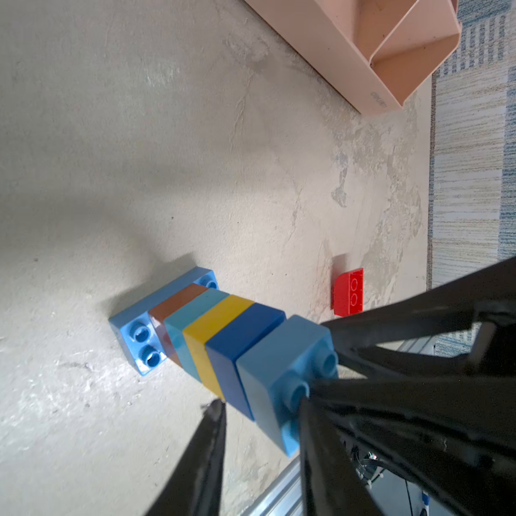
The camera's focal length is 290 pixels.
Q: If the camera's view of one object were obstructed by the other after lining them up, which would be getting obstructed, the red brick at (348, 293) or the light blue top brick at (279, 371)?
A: the red brick
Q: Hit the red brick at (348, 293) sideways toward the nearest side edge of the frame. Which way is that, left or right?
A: right
